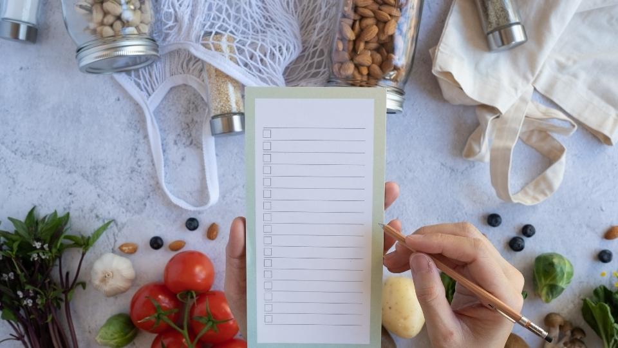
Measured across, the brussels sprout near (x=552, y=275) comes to 3.9 cm.
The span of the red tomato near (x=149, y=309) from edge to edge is 5.3 cm.
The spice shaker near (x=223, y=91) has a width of 3.5 cm.
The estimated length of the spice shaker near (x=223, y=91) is 10.4 cm.
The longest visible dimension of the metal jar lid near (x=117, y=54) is 8.4 cm.
